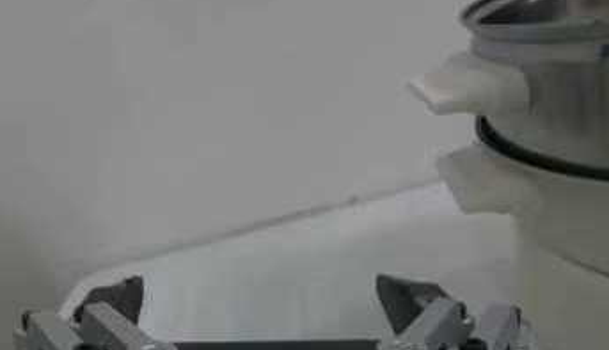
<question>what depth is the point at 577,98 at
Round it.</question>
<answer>0.28m.</answer>
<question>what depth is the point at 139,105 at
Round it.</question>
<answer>0.65m.</answer>
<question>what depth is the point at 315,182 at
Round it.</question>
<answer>0.70m.</answer>
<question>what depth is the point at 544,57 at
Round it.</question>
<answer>0.28m.</answer>
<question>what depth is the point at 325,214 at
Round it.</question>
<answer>0.70m.</answer>
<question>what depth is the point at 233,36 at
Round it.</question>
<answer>0.64m.</answer>
